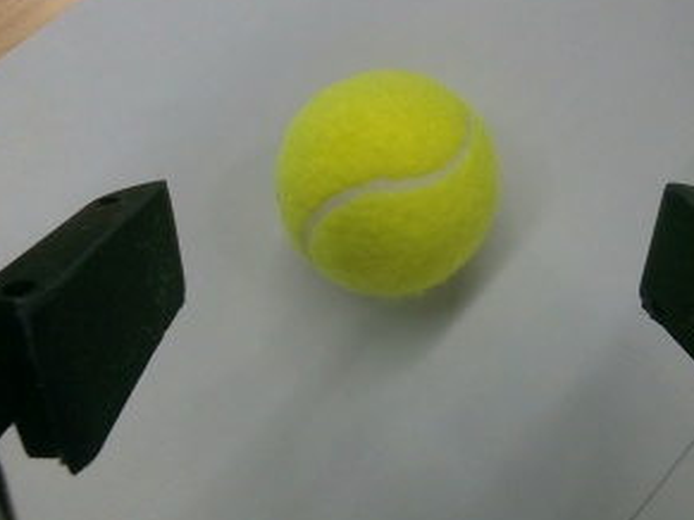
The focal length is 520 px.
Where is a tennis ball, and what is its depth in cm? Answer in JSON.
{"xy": [387, 172], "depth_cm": 12.7}
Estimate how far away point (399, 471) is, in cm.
16.2
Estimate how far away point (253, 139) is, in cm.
20.5
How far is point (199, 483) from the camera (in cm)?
16.5
